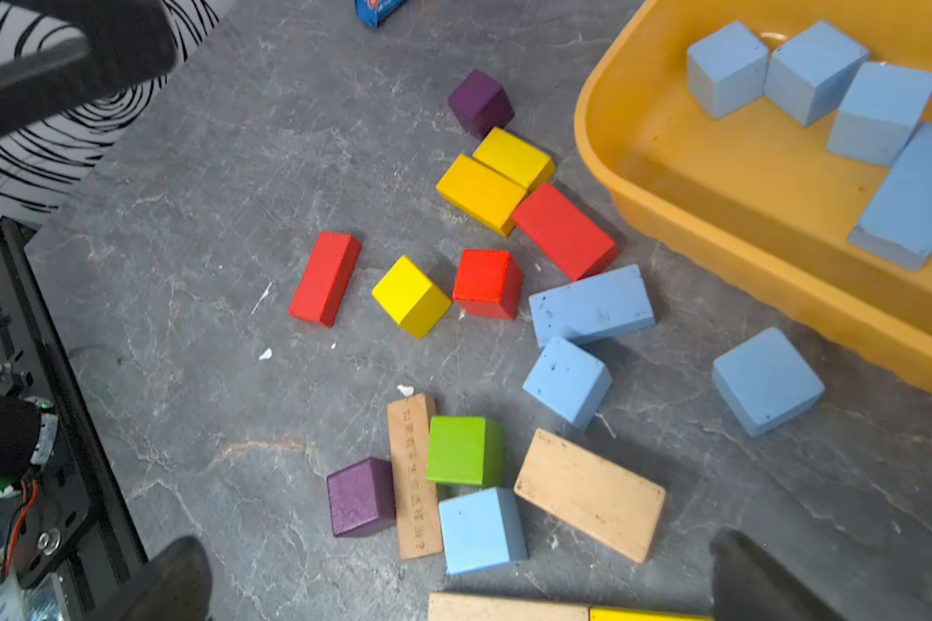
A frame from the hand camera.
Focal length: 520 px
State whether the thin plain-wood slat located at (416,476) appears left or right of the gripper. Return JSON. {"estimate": "left"}
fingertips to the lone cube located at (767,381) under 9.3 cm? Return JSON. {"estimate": false}
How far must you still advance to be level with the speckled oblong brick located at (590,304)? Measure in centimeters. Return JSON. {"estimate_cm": 17}
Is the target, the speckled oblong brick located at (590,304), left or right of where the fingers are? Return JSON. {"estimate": "right"}
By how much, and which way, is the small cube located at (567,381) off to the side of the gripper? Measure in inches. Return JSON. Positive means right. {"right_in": 2}
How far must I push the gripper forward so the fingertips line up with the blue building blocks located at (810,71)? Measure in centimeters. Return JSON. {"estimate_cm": 21}
